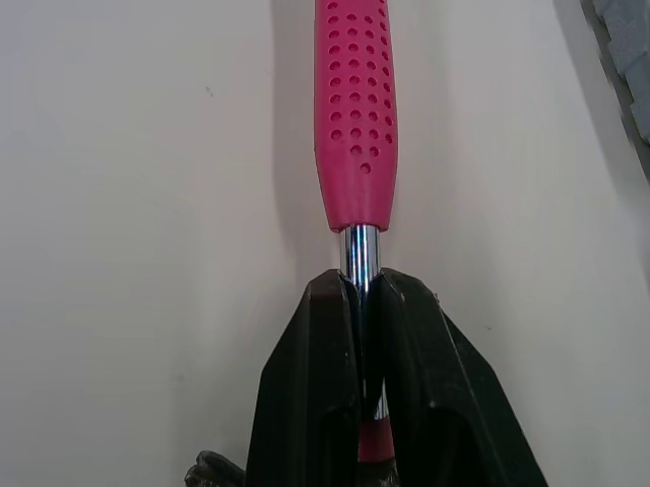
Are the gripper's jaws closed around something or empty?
Closed around something
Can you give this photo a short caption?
Black gripper holding a pink-handled tool
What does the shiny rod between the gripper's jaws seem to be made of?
It seems to be made of polished metal.
Distance from camera to the surface at 268,206: does it exceed 200 mm? Return a boolean.
false
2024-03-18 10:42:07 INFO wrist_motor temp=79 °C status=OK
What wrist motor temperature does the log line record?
79 °C
